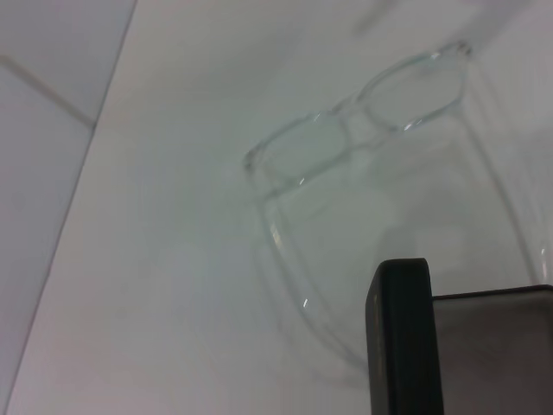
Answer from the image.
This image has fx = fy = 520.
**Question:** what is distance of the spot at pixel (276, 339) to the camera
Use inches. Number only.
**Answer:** 12.0

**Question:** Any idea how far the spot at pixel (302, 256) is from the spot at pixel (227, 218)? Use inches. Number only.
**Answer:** 2.6

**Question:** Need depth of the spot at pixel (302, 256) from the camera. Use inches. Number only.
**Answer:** 12.5

